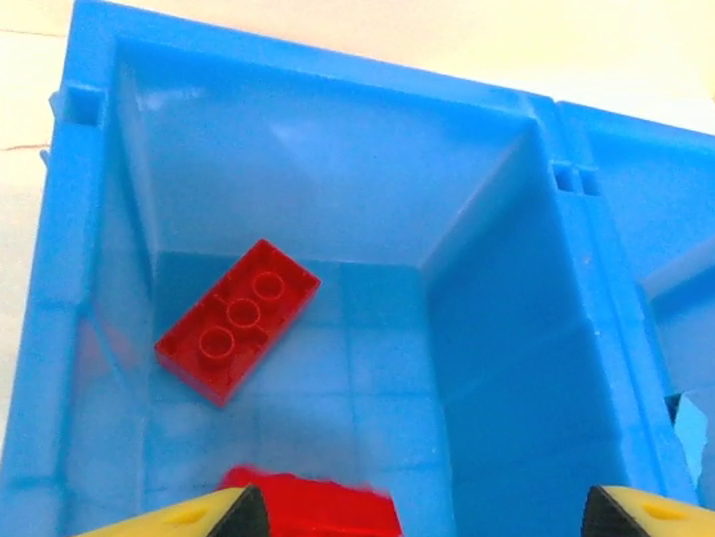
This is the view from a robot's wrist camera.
After rotating the picture half a turn, is the blurred red lego at (316,533) on the right or left of the divider at (575,333)? right
Poking the divider at (575,333) so it moves away from the image's vertical centre line: right or left side? left
